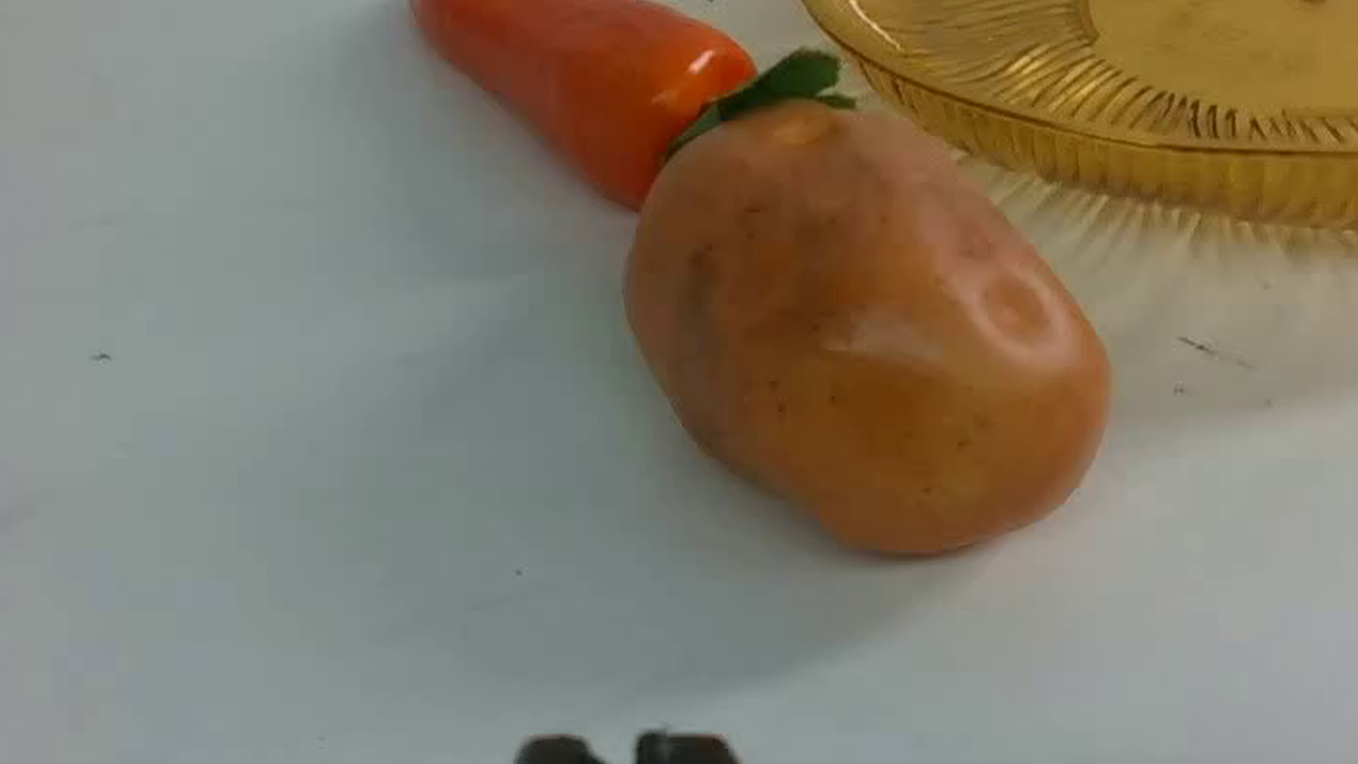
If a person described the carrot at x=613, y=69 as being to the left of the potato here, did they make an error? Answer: no
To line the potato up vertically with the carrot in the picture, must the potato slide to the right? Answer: no
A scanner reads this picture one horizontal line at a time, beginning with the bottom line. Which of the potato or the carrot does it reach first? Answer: the potato
